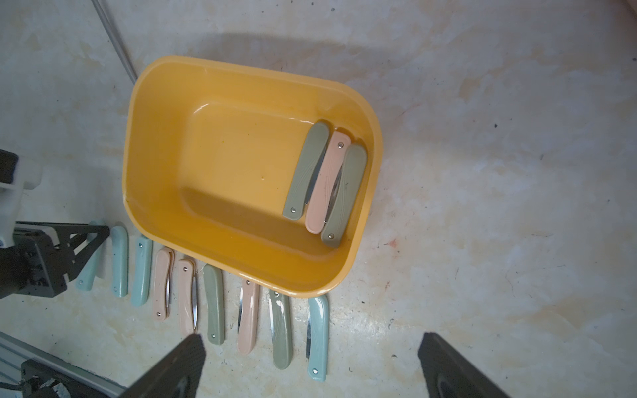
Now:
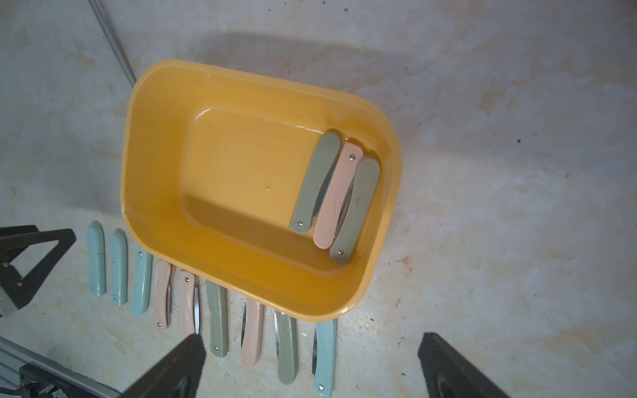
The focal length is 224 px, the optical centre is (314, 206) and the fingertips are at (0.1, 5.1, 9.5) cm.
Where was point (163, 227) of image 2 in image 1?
[162, 216]
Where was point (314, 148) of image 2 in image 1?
[305, 138]
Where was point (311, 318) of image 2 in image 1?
[301, 294]
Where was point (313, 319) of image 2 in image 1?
[304, 296]
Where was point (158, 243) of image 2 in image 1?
[160, 230]
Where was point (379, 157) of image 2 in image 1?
[366, 144]
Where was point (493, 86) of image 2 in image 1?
[470, 75]
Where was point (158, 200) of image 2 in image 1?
[158, 191]
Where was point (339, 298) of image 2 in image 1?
[328, 276]
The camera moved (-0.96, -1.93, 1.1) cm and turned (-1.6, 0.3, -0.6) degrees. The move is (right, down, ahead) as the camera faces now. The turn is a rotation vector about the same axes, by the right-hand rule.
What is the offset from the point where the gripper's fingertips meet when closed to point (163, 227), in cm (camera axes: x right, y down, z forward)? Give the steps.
Match in image 1: (162, 216)
Lens distortion: small
Corrected for the turn = (162, 216) rotated by (1.6, -0.3, 0.6) degrees = (160, 208)
Parallax in y = 208 − 227 = -19 px
Pixels from centre = 208 − 206 = 2 px
Depth = (focal length × move down − pixels from centre × move ahead) ÷ parallax = (224 × (-1.93) − 2 × 1.1) ÷ (-19) = (-432.32 − 2.2) ÷ (-19) = -434.52 ÷ (-19) = 22.9 cm
Right of the camera = (x − centre x) × depth ÷ focal length = (163 − 314) × 22.9 ÷ 224 = -15.4 cm
Down from the camera = (y − centre y) × depth ÷ focal length = (227 − 206) × 22.9 ÷ 224 = 2.1 cm
From the fingertips = (right, down, depth) − fingertips = (-15.4, 2.1, 22.9) − (0.1, 5.1, 9.5) = (-15.5, -3.0, 13.4) cm
Is that point where the fingertips would close? no
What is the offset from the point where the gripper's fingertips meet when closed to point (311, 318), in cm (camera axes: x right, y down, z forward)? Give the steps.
Match in image 1: (301, 294)
Lens distortion: small
Corrected for the turn = (301, 294) rotated by (1.6, -0.3, 0.6) degrees = (299, 287)
Parallax in y = 287 − 318 = -31 px
Pixels from centre = 287 − 206 = 81 px
Depth = (focal length × move down − pixels from centre × move ahead) ÷ parallax = (224 × (-1.93) − 81 × 1.1) ÷ (-31) = (-432.32 − 89.1) ÷ (-31) = -521.42 ÷ (-31) = 16.8 cm
Right of the camera ≈ -0.2 cm
Down from the camera ≈ 7.8 cm
From the fingertips = (right, down, depth) − fingertips = (-0.2, 7.8, 16.8) − (0.1, 5.1, 9.5) = (-0.3, 2.7, 7.3) cm
Is that point where the fingertips would close? no
